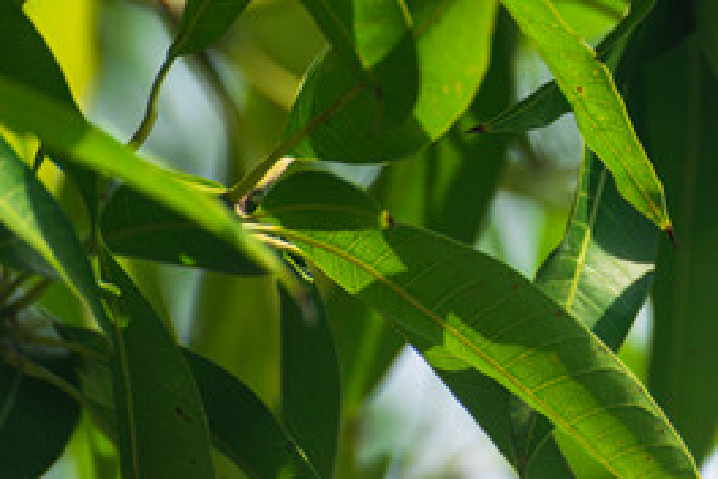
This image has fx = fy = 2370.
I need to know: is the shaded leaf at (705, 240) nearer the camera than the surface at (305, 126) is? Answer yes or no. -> No.
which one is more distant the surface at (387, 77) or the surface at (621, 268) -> surface at (621, 268)
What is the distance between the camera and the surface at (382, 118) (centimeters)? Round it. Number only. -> 60
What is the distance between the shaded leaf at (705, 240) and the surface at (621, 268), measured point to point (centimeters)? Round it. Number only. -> 10
